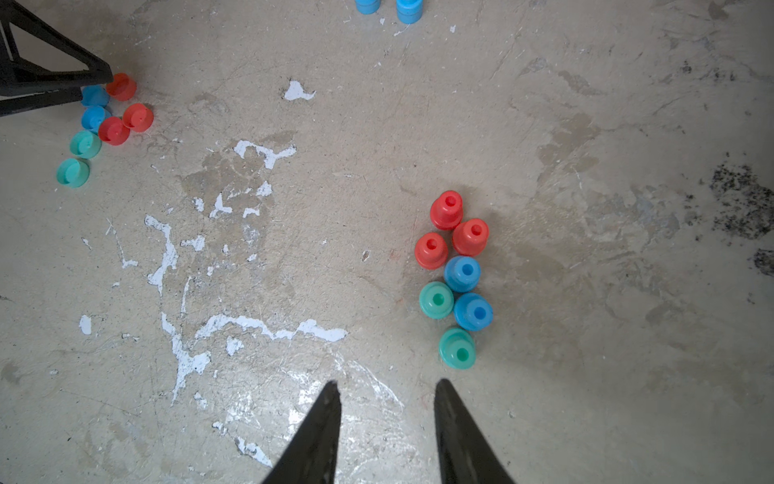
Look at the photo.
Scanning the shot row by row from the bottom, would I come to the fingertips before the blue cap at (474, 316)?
Yes
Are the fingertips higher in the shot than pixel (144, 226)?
No
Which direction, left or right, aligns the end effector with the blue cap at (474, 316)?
Right
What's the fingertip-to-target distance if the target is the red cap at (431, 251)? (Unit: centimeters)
Roughly 10.9 cm
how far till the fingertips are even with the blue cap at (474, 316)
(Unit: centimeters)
Roughly 7.8 cm
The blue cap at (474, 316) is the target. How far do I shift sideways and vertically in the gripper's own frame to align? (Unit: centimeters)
5.7 cm right and 3.4 cm down
